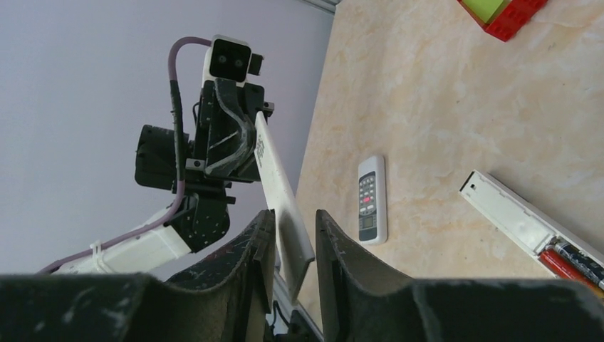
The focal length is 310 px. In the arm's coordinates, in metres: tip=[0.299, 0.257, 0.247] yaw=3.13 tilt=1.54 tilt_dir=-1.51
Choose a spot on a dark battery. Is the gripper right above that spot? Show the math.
Dark battery: at (582, 261)
Going straight down, the gripper lands at: (293, 215)
Offset right in the picture ~ 0.015 m
Offset up in the picture ~ 0.001 m
Picture right, in the arm's axes = (cos(yaw), sin(yaw)) = (cos(3.13), sin(3.13)) = (-1.000, 0.012)
Picture up, in the arm's axes = (-sin(yaw), cos(yaw)) = (-0.012, -1.000)
Move = offset right * picture right + offset up * picture up = 0.015 * (-1.000, 0.012) + 0.001 * (-0.012, -1.000) = (-0.015, -0.001) m
New position = tip + move = (0.299, 0.257) + (-0.015, -0.001) = (0.284, 0.256) m
Length of the move = sqrt((-0.015)**2 + (-0.001)**2) = 0.015 m
Lined up (within 0.02 m)? 0.015 < 0.02, so yes
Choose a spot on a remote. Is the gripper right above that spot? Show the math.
Remote: at (372, 167)
Going straight down, the gripper lands at: (293, 215)
Offset right in the picture ~ -0.177 m (as if seen from straight overhead; perspective puts the point's pixel right of the landing spot)
Offset up in the picture ~ 0.209 m
Picture right, in the arm's axes = (cos(yaw), sin(yaw)) = (cos(3.13), sin(3.13)) = (-1.000, 0.012)
Picture up, in the arm's axes = (-sin(yaw), cos(yaw)) = (-0.012, -1.000)
Move = offset right * picture right + offset up * picture up = -0.177 * (-1.000, 0.012) + 0.209 * (-0.012, -1.000) = (0.174, -0.211) m
New position = tip + move = (0.299, 0.257) + (0.174, -0.211) = (0.473, 0.046) m
Length of the move = sqrt(0.174**2 + (-0.211)**2) = 0.273 m
Lined up (within 0.02 m)? 0.273 >= 0.02, so no
